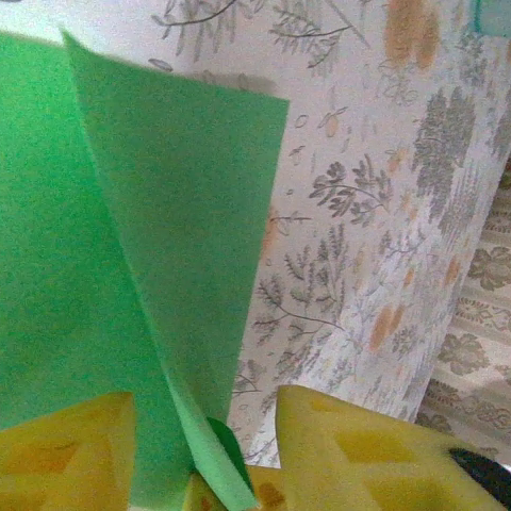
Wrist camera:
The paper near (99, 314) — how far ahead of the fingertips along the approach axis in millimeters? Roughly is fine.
24
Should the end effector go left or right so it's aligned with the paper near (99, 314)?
left
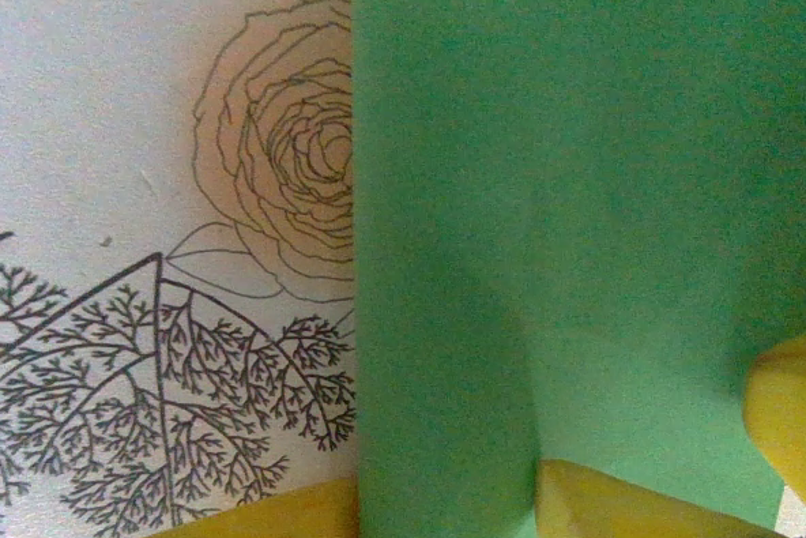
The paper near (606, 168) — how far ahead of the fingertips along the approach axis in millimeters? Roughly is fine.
12
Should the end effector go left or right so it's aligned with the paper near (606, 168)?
right
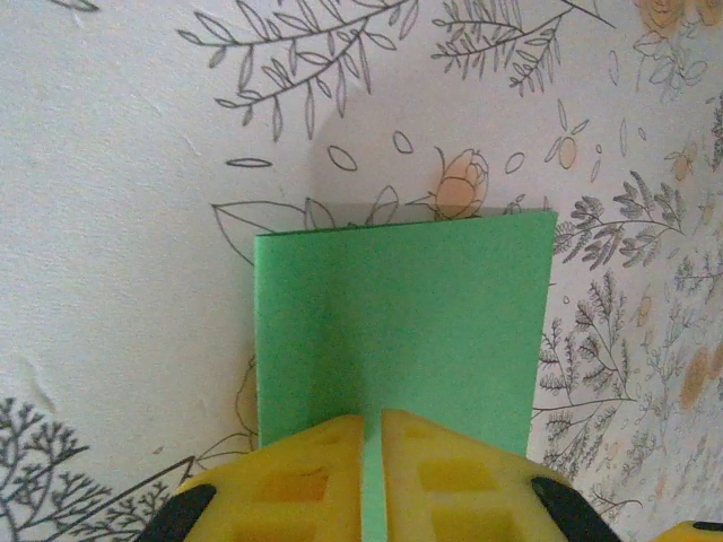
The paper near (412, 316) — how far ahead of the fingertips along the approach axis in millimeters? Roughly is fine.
20
